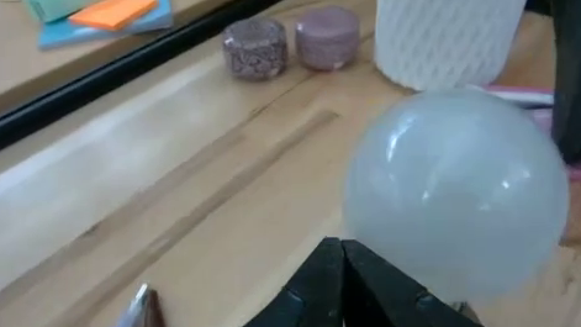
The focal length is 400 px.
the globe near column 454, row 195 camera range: 99 millimetres
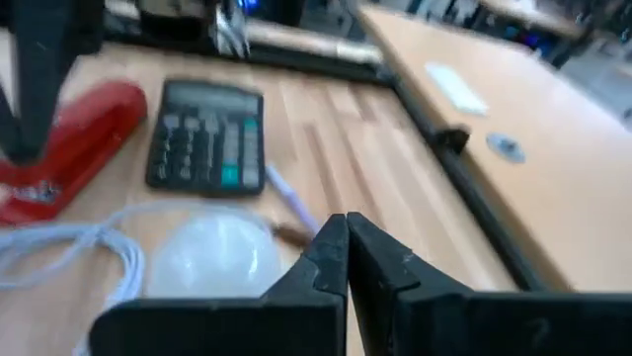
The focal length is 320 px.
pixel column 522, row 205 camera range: 484 millimetres
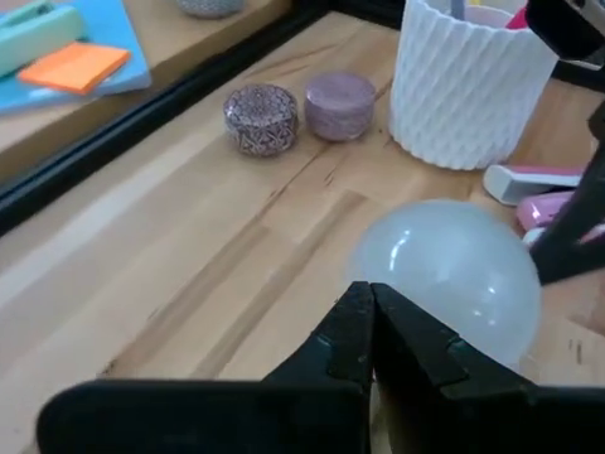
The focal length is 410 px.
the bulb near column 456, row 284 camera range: 117 millimetres
